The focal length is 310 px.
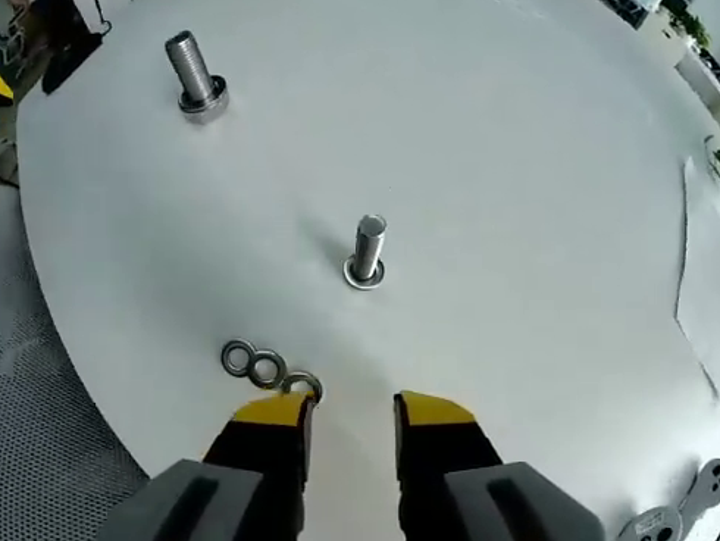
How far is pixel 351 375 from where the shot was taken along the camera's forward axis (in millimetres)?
143

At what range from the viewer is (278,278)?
15.3 cm

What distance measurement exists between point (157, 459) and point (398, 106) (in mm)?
267

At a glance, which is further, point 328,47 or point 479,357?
point 328,47

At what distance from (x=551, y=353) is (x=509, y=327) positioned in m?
0.035

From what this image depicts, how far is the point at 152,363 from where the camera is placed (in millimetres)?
136

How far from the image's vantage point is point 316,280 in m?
0.154

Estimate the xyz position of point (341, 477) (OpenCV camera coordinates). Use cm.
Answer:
(-0.7, 10.2, 12.9)

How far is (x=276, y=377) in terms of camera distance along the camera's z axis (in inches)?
5.51

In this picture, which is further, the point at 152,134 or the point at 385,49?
the point at 385,49

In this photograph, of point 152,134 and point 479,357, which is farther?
point 152,134

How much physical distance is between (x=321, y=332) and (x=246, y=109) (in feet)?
0.516

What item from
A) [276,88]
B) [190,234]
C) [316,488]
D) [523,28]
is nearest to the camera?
[316,488]

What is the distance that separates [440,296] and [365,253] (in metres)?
0.059

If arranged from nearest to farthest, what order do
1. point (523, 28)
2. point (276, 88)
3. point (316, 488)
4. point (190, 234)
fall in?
point (316, 488)
point (190, 234)
point (276, 88)
point (523, 28)

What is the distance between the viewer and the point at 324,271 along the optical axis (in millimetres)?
156

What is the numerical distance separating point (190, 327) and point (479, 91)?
25.5 cm

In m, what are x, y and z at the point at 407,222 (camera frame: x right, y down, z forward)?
(0.026, -0.026, 0.165)

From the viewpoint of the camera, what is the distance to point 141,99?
0.612ft

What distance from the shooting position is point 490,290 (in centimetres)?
15.8

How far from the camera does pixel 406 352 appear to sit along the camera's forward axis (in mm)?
147

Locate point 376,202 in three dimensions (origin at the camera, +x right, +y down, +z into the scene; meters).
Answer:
(0.010, -0.037, 0.168)

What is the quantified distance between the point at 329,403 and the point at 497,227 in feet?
0.436
